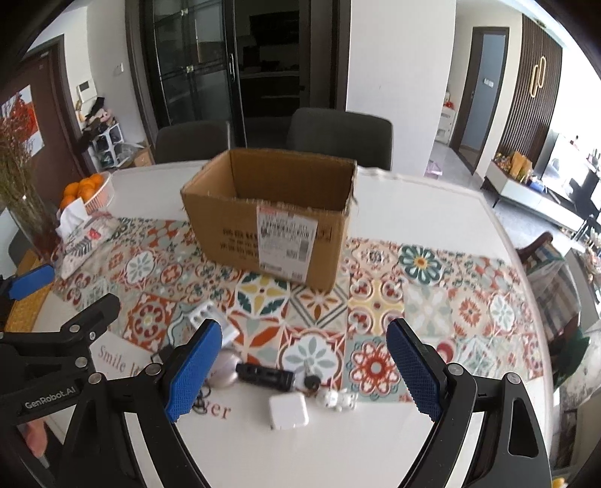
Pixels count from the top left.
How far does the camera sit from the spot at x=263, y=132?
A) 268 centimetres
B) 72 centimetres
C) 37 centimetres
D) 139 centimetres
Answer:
A) 268 centimetres
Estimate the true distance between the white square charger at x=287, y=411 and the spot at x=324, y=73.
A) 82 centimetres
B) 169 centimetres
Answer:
B) 169 centimetres
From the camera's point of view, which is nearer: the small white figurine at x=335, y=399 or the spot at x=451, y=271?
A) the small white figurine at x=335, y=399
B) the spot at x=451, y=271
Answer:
A) the small white figurine at x=335, y=399
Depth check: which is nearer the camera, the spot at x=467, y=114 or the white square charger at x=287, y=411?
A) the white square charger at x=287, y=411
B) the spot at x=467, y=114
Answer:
A) the white square charger at x=287, y=411
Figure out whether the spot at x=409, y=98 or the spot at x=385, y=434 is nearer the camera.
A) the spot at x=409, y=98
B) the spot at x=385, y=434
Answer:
B) the spot at x=385, y=434
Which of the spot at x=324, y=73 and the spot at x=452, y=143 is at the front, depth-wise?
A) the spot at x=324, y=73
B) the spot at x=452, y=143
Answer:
A) the spot at x=324, y=73
